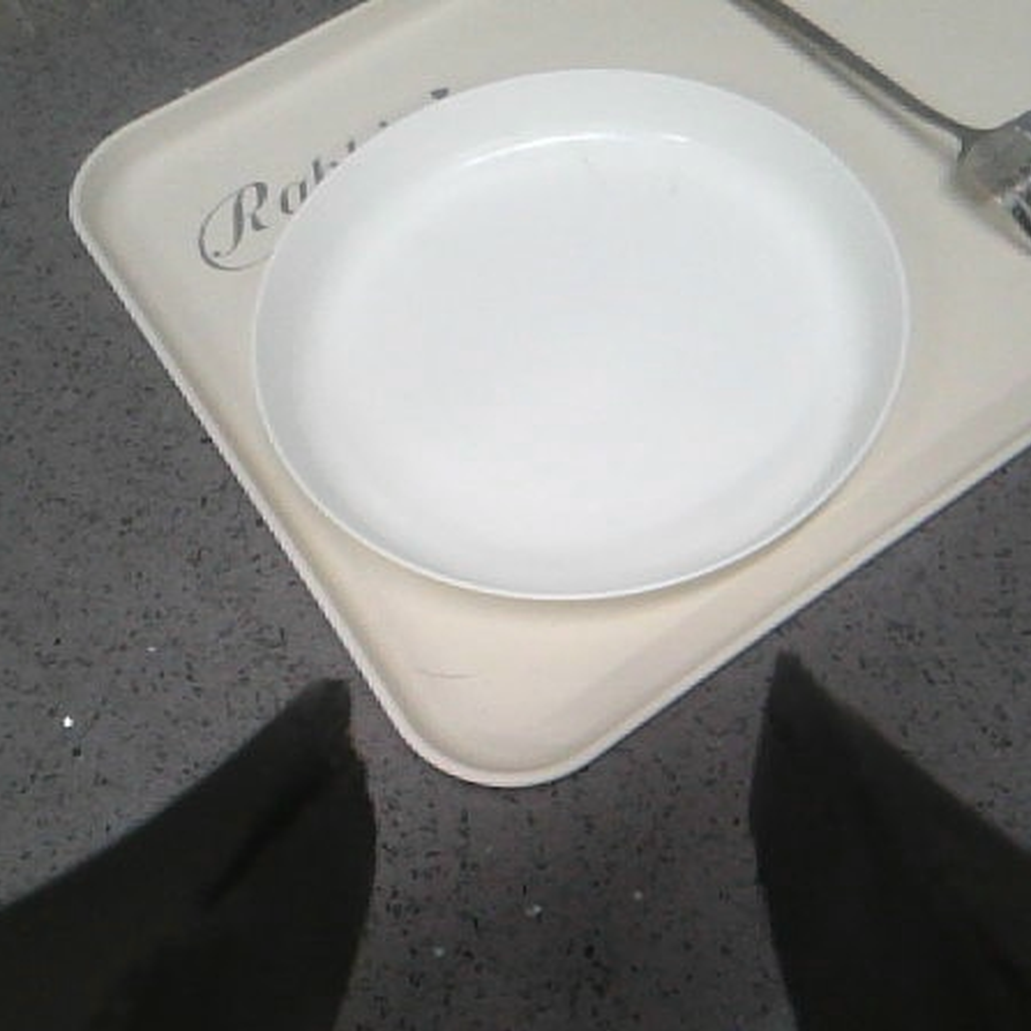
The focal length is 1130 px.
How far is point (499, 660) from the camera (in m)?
0.291
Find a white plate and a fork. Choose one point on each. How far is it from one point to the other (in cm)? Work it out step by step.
White plate: at (582, 324), depth: about 33.9 cm
Fork: at (1009, 162), depth: about 33.9 cm
Difference across the image: about 13.6 cm
Depth difference = 33.9 - 33.9 = 0.0 cm
Total distance = sqrt(difference across the image^2 + depth difference^2) = sqrt(13.6^2 + 0.0^2) = 13.6 cm
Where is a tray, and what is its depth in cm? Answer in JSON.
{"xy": [506, 690], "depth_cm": 28.7}
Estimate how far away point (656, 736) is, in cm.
27.8
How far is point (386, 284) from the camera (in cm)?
35.3
